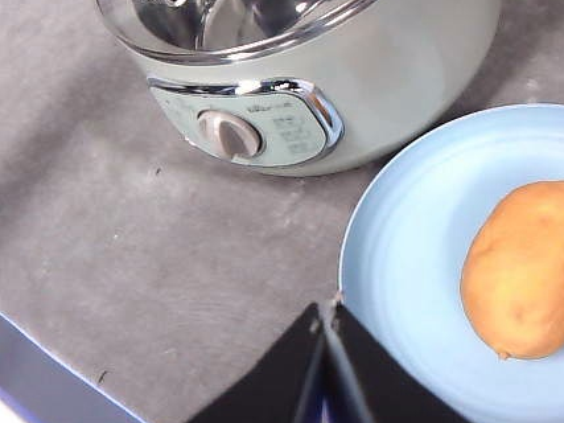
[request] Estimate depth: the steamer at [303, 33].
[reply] 30.1 centimetres
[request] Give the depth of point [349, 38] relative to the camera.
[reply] 30.5 centimetres
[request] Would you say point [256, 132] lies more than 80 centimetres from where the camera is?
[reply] no
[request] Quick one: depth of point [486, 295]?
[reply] 28.3 centimetres
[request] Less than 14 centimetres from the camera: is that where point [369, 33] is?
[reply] no
